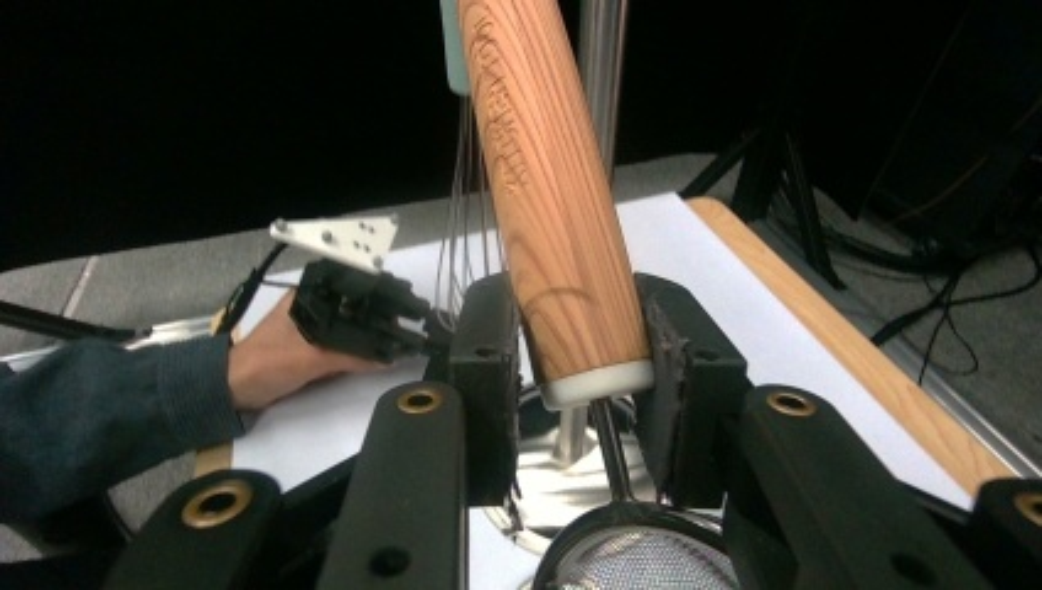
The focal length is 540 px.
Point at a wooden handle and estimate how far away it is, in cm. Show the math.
Pixel: (551, 190)
Edges: (496, 195), (603, 169)
Span in the image = √((603 − 496)² + (195 − 169)²) = 110 px
Real span ≈ 2.2 cm
Distance from the camera = focal length × real span ÷ span in the image = 540 × 2.2 ÷ 110 = 10.8 cm
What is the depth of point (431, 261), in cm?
56.9
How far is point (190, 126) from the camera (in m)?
1.165
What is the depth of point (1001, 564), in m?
0.057
